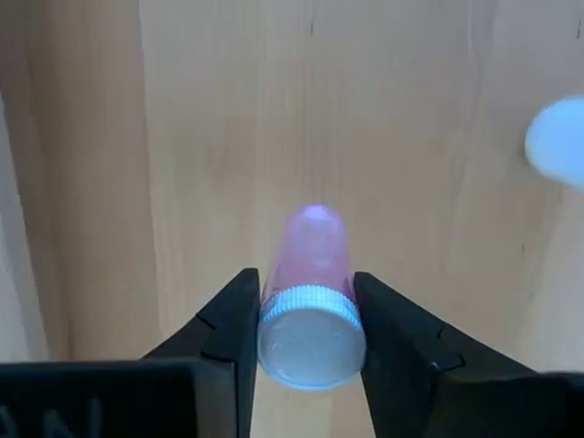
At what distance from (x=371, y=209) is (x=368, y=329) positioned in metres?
0.104

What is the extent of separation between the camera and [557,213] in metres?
0.186

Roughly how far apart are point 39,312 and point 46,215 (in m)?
0.049

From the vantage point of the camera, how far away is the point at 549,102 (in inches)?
6.65

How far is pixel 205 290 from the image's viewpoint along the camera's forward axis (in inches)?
7.67

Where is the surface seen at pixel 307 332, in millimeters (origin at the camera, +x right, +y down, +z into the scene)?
(3, 24, 83)

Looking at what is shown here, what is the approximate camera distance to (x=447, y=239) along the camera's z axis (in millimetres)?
189

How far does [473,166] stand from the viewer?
17.7cm

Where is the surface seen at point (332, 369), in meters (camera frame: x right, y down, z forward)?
(0.009, 0.033, 0.086)

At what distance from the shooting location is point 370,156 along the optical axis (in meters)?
0.175

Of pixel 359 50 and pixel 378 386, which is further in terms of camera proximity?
pixel 359 50

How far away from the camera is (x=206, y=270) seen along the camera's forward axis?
0.627 ft

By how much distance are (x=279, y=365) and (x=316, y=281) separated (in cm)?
2.0

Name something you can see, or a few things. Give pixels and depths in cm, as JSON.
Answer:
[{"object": "white cap", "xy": [308, 341], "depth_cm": 8.4}, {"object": "pink medicine bottle", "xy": [307, 263], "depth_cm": 10.2}]

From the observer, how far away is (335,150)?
173mm

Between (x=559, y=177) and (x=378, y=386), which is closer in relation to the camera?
(x=378, y=386)

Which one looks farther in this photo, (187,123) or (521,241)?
(521,241)

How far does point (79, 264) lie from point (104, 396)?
0.177m
